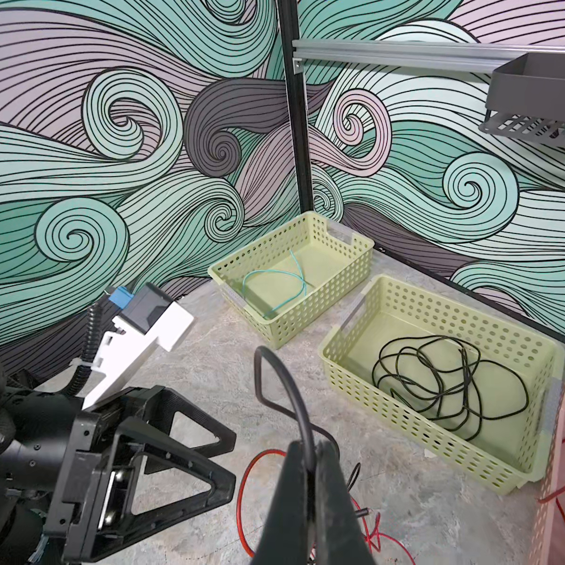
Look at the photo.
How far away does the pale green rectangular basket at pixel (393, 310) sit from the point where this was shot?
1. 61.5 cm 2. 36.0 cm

1.

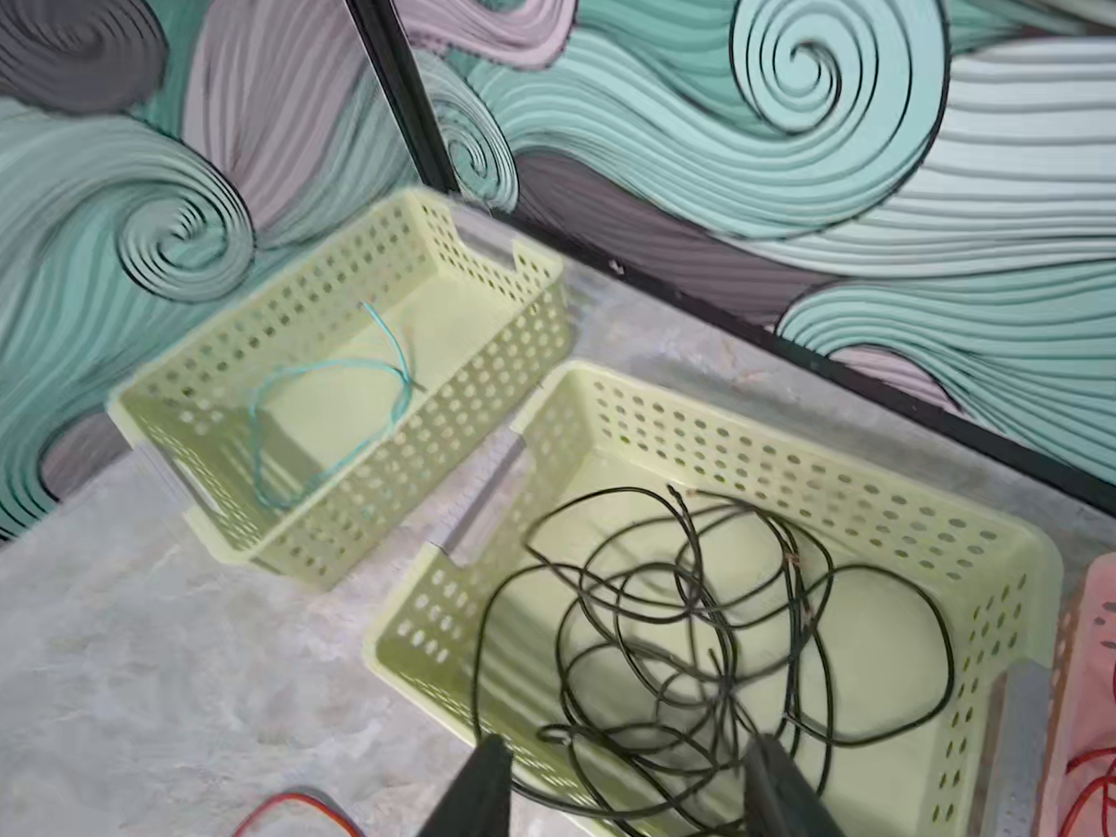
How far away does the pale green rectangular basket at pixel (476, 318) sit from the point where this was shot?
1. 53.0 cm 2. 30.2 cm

1.

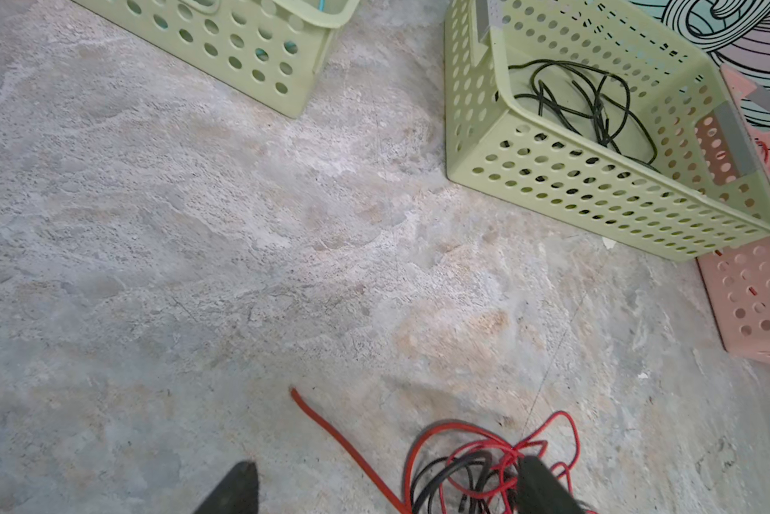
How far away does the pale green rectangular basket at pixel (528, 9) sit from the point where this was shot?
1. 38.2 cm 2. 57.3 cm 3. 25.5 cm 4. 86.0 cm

1.

